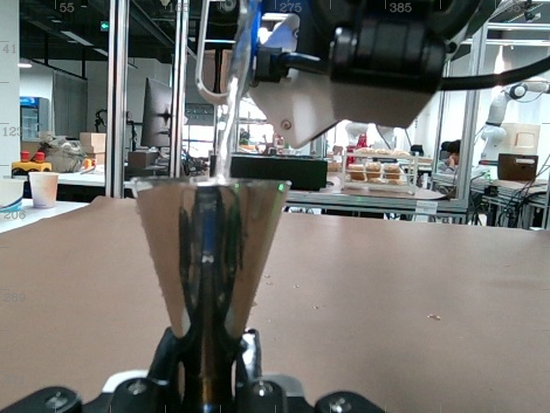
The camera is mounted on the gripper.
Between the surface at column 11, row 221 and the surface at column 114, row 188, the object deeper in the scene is the surface at column 114, row 188.
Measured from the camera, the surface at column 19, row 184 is 940 millimeters away.
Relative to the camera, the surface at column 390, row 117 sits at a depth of 239 millimeters.
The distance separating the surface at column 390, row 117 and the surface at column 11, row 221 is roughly 898 millimeters.
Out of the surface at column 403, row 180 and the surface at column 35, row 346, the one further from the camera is the surface at column 403, row 180.
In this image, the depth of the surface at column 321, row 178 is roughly 1952 millimeters.
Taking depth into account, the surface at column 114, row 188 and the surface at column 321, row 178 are 974 millimeters apart.
